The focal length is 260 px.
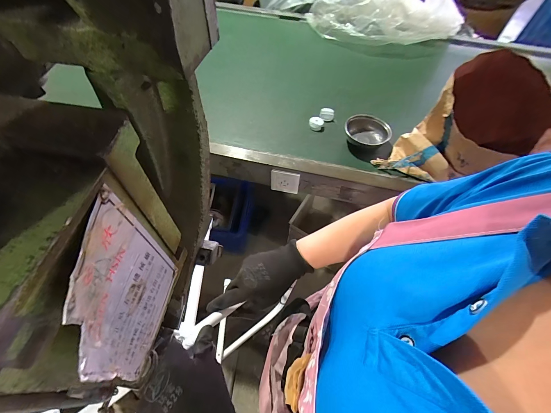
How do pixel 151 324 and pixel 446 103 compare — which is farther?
pixel 446 103

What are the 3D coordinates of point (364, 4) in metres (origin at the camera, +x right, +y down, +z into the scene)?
(0.399, -0.903, 1.155)

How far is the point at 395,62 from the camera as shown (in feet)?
3.697

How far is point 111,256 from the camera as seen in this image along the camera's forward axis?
11.8 cm

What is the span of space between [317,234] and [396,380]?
259 mm

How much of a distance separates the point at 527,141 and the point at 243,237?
3.826ft

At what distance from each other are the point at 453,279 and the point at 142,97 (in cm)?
24.6

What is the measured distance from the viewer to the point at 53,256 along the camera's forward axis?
0.089 meters

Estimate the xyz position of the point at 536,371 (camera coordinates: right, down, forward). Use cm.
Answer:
(13.5, 8.6, 13.4)

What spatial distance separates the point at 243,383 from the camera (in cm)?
118.8

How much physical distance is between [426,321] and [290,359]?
0.237 m

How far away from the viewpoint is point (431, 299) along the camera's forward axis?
0.191 meters

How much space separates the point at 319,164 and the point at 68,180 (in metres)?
0.717

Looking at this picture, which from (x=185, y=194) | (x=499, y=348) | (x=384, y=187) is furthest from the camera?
(x=384, y=187)

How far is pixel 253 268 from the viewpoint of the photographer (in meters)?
0.388

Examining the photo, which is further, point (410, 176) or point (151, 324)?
point (410, 176)

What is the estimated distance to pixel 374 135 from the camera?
0.865 m

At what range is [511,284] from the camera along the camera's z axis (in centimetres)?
15.0

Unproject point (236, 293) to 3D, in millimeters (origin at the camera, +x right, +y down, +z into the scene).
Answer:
(-56, 125, 371)

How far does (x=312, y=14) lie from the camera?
141.9 cm

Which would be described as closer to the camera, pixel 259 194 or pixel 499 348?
pixel 499 348

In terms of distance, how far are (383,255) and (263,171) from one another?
0.606 metres

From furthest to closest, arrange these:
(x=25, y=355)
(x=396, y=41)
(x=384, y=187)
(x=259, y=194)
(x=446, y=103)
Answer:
(x=259, y=194)
(x=396, y=41)
(x=384, y=187)
(x=446, y=103)
(x=25, y=355)
